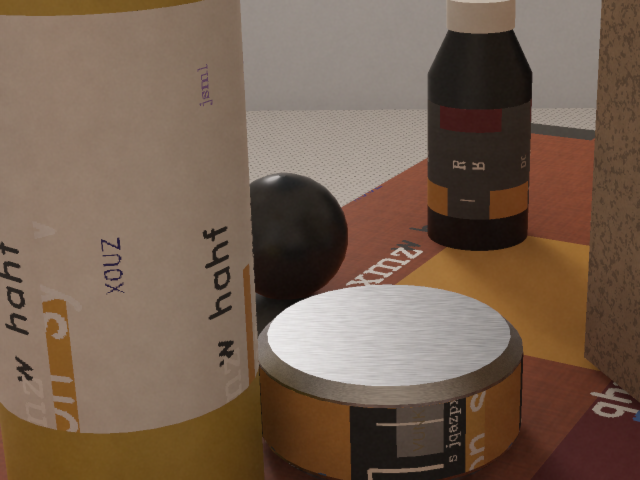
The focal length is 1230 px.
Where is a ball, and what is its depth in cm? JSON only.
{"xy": [295, 235], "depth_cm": 47.8}
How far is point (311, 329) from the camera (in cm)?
39.5
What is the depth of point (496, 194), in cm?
54.5
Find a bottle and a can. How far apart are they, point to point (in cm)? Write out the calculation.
Bottle: pixel (479, 130), depth ≈ 53.4 cm
Can: pixel (390, 384), depth ≈ 35.7 cm
Difference across the image ≈ 10.2 cm
Depth difference = 53.4 - 35.7 = 17.7 cm
Straight-line distance = sqrt(difference across the image^2 + depth difference^2) = sqrt(10.2^2 + 17.7^2) = 20.4 cm
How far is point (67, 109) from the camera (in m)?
0.294
